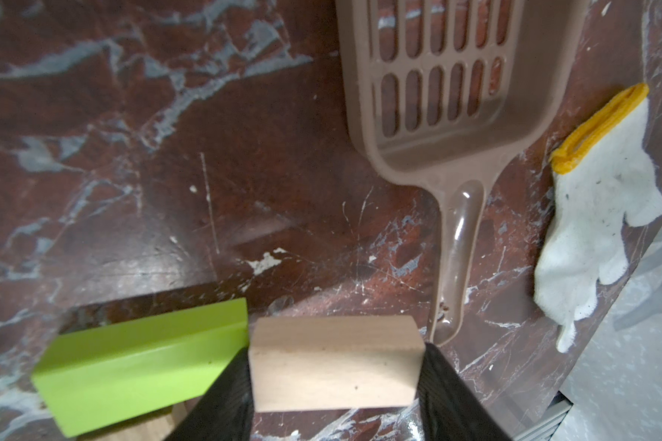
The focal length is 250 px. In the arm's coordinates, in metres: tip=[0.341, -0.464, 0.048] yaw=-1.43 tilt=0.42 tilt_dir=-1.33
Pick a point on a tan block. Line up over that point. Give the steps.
Tan block: at (335, 362)
Where the gripper would land: (337, 358)
Offset right in the image ~ -0.004 m
Offset up in the image ~ 0.009 m
Image right, in the arm's axes = (cos(yaw), sin(yaw)) = (cos(-1.43), sin(-1.43)) = (0.140, -0.990)
Image up, in the arm's axes = (-sin(yaw), cos(yaw)) = (0.990, 0.140)
Move = offset right * image right + offset up * image up = -0.004 * (0.140, -0.990) + 0.009 * (0.990, 0.140) = (0.008, 0.005) m
New position = tip + move = (0.341, -0.464) + (0.008, 0.005) = (0.349, -0.459) m
Length of the move = sqrt(0.008**2 + 0.005**2) = 0.009 m
Already lined up (within 0.02 m)? 0.009 < 0.02, so yes
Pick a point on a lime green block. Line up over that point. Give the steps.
Lime green block: at (136, 362)
Where the gripper would land: (337, 358)
Offset right in the image ~ -0.064 m
Offset up in the image ~ 0.010 m
Image right, in the arm's axes = (cos(yaw), sin(yaw)) = (cos(-1.43), sin(-1.43)) = (0.140, -0.990)
Image up, in the arm's axes = (-sin(yaw), cos(yaw)) = (0.990, 0.140)
Move = offset right * image right + offset up * image up = -0.064 * (0.140, -0.990) + 0.010 * (0.990, 0.140) = (0.001, 0.065) m
New position = tip + move = (0.341, -0.464) + (0.001, 0.065) = (0.342, -0.399) m
Length of the move = sqrt(0.001**2 + 0.065**2) = 0.065 m
Already lined up (within 0.02 m)? 0.065 >= 0.02, so no
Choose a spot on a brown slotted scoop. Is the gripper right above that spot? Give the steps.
Brown slotted scoop: at (446, 90)
Where the gripper would land: (337, 358)
Offset right in the image ~ 0.061 m
Offset up in the image ~ 0.086 m
Image right, in the arm's axes = (cos(yaw), sin(yaw)) = (cos(-1.43), sin(-1.43)) = (0.140, -0.990)
Image up, in the arm's axes = (-sin(yaw), cos(yaw)) = (0.990, 0.140)
Move = offset right * image right + offset up * image up = 0.061 * (0.140, -0.990) + 0.086 * (0.990, 0.140) = (0.094, -0.048) m
New position = tip + move = (0.341, -0.464) + (0.094, -0.048) = (0.435, -0.512) m
Length of the move = sqrt(0.094**2 + (-0.048)**2) = 0.106 m
Lined up (within 0.02 m)? 0.106 >= 0.02, so no
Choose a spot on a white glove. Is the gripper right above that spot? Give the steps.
White glove: at (601, 210)
Where the gripper would land: (337, 358)
Offset right in the image ~ 0.205 m
Offset up in the image ~ 0.015 m
Image right, in the arm's axes = (cos(yaw), sin(yaw)) = (cos(-1.43), sin(-1.43)) = (0.140, -0.990)
Image up, in the arm's axes = (-sin(yaw), cos(yaw)) = (0.990, 0.140)
Move = offset right * image right + offset up * image up = 0.205 * (0.140, -0.990) + 0.015 * (0.990, 0.140) = (0.044, -0.201) m
New position = tip + move = (0.341, -0.464) + (0.044, -0.201) = (0.385, -0.665) m
Length of the move = sqrt(0.044**2 + (-0.201)**2) = 0.206 m
Lined up (within 0.02 m)? 0.206 >= 0.02, so no
